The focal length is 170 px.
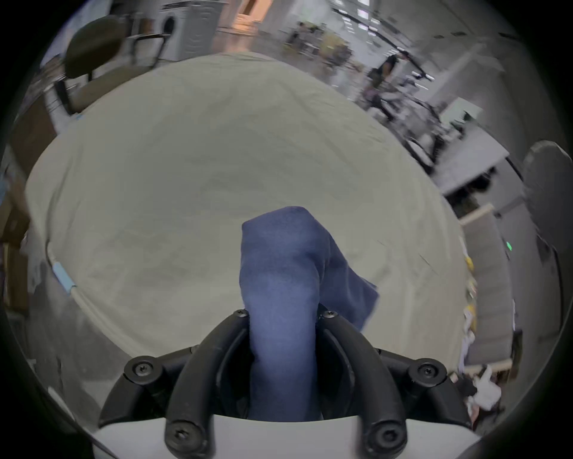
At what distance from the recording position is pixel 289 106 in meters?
0.377

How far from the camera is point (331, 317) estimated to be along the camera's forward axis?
8.4 centimetres

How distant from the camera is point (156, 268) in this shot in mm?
149

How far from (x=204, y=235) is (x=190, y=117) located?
24.4cm

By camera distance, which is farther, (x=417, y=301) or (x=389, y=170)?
(x=389, y=170)

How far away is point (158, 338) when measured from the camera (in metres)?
0.120

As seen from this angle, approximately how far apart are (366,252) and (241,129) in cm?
31.6

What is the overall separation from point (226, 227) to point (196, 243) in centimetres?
4.1

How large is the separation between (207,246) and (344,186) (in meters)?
0.266

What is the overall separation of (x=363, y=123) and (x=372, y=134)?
0.069 metres

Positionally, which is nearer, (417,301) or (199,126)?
(199,126)

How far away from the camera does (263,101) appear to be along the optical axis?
345 mm

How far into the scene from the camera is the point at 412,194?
1.545ft

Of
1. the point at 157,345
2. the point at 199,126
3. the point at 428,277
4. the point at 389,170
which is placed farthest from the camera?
the point at 389,170

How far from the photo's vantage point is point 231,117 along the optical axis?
11.01 inches

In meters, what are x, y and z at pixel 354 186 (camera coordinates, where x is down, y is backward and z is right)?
(-0.091, -0.331, 0.143)

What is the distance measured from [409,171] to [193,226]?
29.97 inches

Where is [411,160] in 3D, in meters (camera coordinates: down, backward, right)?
(-0.354, -0.664, 0.637)

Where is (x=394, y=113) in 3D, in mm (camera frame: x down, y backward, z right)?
(-2469, -2549, 2290)

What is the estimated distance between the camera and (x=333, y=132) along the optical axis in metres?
0.398

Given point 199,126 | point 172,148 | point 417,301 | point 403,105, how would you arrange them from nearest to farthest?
point 172,148 < point 199,126 < point 417,301 < point 403,105

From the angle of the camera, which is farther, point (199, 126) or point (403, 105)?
point (403, 105)

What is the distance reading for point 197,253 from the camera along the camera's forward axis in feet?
0.570
